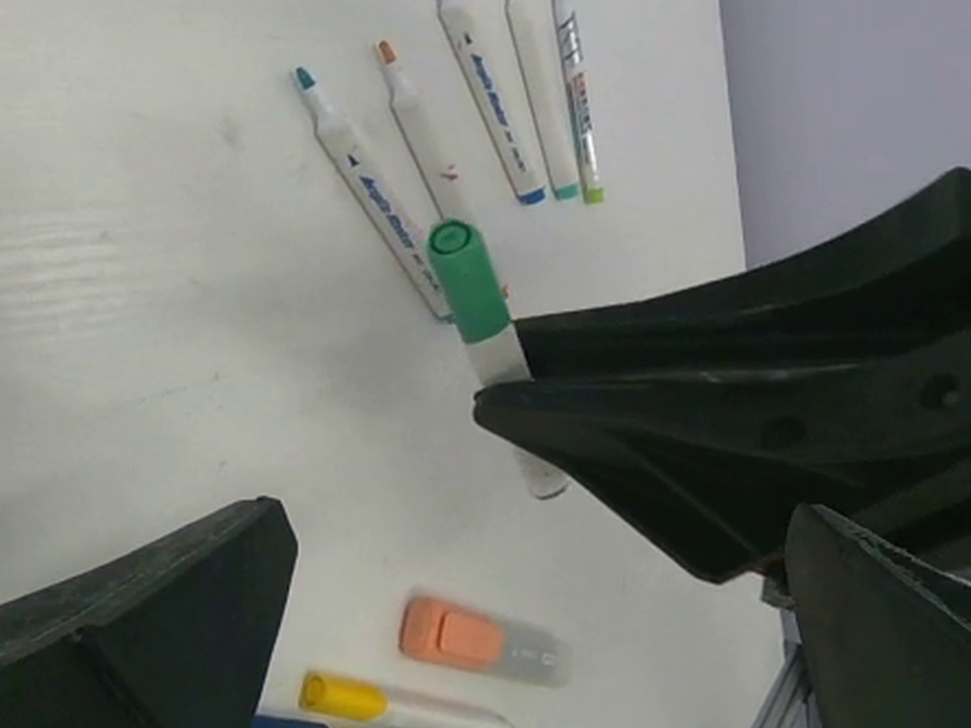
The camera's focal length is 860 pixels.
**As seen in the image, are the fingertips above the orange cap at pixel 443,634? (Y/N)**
Y.

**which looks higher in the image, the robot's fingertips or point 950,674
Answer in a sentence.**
In the image, the robot's fingertips appear higher than point 950,674.

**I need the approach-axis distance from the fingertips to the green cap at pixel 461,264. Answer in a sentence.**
Measured along the approach axis, the fingertips are short of the green cap at pixel 461,264 by 58 millimeters.

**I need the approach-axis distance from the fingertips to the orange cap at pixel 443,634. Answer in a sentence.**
Measured along the approach axis, the fingertips are short of the orange cap at pixel 443,634 by 58 millimeters.

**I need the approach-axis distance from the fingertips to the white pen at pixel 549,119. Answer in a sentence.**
Measured along the approach axis, the fingertips are short of the white pen at pixel 549,119 by 293 millimeters.

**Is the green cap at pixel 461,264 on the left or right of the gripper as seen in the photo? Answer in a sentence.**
Horizontally, the green cap at pixel 461,264 is offset from the gripper to the left.

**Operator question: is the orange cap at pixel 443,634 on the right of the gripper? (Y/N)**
N

